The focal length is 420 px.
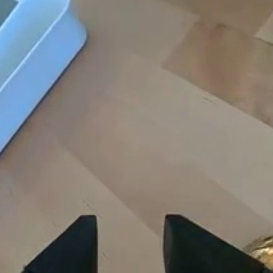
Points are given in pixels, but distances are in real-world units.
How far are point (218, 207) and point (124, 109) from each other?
0.354 ft

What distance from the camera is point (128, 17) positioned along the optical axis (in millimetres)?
359

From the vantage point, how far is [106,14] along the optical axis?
37.3 cm

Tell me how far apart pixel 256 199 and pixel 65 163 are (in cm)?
14.7

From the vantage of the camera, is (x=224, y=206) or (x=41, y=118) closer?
(x=224, y=206)

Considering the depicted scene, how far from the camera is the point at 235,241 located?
0.784 feet

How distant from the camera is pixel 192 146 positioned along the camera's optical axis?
277 millimetres

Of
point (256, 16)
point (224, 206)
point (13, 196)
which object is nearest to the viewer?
point (224, 206)

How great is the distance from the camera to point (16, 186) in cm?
33.6

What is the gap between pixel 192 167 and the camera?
0.271 meters

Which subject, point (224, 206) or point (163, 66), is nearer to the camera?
point (224, 206)

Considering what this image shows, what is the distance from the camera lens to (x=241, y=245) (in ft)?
0.775

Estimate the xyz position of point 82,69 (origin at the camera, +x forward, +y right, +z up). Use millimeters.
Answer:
(357, -46, 56)

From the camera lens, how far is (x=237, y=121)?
0.270m

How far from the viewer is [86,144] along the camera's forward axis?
0.319 meters

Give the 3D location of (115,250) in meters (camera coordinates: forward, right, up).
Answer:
(0.270, -0.014, -0.075)

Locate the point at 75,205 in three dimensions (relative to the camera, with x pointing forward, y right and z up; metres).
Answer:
(0.300, -0.045, -0.050)

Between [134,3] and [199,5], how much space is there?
0.203 ft

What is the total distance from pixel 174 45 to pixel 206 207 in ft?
0.426

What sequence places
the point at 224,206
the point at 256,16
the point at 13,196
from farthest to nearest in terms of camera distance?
1. the point at 13,196
2. the point at 256,16
3. the point at 224,206

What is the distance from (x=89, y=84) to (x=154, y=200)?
0.122 metres

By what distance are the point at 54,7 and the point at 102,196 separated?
171 millimetres

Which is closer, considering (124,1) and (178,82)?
(178,82)
